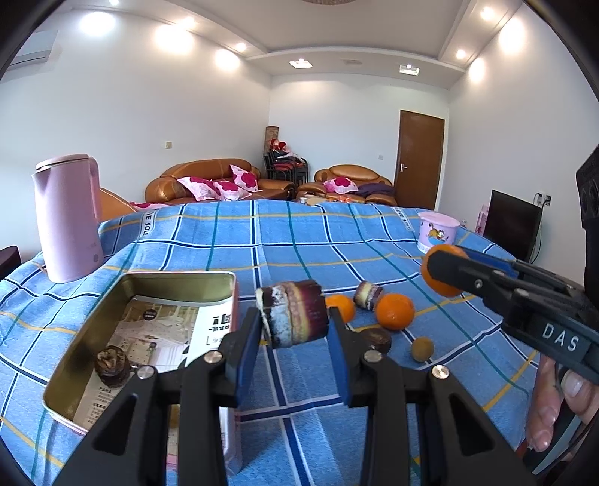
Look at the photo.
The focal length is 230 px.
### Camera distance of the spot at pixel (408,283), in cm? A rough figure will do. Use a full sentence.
The z-distance from the camera to the spot at pixel (408,283) is 32 centimetres.

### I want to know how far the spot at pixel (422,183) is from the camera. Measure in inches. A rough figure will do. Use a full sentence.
The distance between the lens and the spot at pixel (422,183) is 144 inches.

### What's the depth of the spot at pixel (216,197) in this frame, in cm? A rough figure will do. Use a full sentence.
The camera is separated from the spot at pixel (216,197) by 225 centimetres.

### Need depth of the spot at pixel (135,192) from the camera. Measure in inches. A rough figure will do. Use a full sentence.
The distance from the camera to the spot at pixel (135,192) is 79 inches.

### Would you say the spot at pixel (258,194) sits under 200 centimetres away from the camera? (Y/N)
N

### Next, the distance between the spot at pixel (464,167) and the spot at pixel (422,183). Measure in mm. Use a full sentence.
The spot at pixel (422,183) lies at a distance from the spot at pixel (464,167) of about 1002 millimetres.

